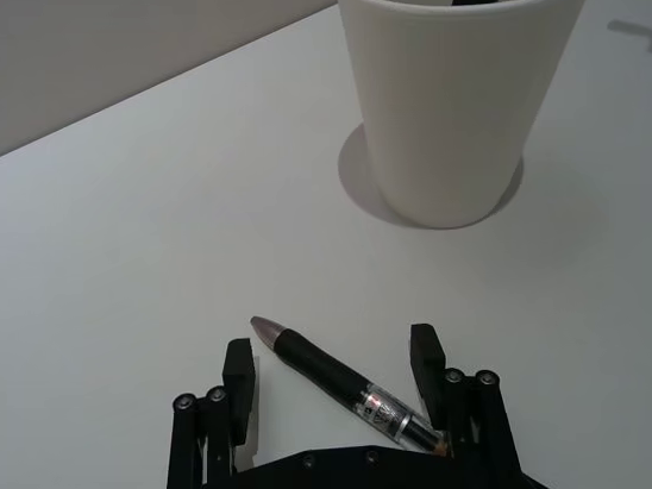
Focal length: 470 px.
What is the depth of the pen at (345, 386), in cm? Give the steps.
Actual size ~ 1.2 cm
Edge pixels: (336, 400), (356, 371)
Size in the image = sqrt((356 - 336)**2 + (400 - 371)**2) = 35 px
Distance = focal length * actual size / size in the image = 470 * 1.2 / 35 = 16.1 cm
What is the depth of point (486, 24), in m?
0.124
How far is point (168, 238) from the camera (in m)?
0.242
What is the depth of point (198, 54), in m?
0.340
